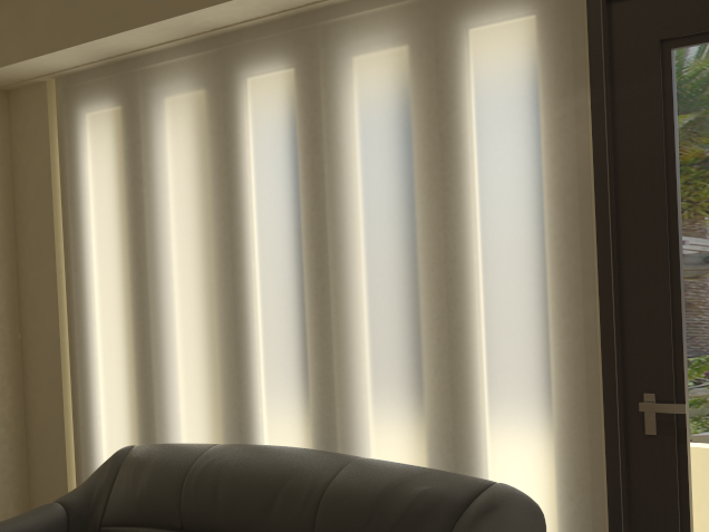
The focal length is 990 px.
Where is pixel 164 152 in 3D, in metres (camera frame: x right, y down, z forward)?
(-0.83, -0.50, 4.47)

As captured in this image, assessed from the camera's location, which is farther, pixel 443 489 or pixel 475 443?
pixel 475 443

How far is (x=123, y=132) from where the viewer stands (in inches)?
183

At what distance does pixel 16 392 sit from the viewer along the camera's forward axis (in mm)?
5240

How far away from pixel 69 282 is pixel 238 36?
1588 mm

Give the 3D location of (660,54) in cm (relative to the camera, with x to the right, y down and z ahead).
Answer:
(94, -65, 300)

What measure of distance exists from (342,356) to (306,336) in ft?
0.67

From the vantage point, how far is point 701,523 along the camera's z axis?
2964mm

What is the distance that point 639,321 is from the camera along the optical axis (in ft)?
10.0

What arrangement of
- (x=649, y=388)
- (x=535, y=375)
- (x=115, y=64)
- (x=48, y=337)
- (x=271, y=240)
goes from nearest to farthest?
(x=649, y=388) < (x=535, y=375) < (x=271, y=240) < (x=115, y=64) < (x=48, y=337)

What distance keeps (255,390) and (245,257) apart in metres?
0.56

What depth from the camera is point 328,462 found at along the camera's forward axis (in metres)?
3.50

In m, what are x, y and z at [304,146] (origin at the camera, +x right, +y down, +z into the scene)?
(-0.19, -0.47, 3.92)

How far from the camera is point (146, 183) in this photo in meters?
4.55

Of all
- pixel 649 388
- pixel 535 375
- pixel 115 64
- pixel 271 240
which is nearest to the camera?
pixel 649 388

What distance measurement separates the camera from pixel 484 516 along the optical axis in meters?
3.04

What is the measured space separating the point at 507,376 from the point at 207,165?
1689 mm

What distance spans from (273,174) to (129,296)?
1.07 m

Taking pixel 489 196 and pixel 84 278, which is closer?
pixel 489 196

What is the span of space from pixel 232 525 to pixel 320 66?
176 centimetres

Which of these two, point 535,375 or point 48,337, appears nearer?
point 535,375

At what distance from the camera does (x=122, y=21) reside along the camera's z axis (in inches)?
165

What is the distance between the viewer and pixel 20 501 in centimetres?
523
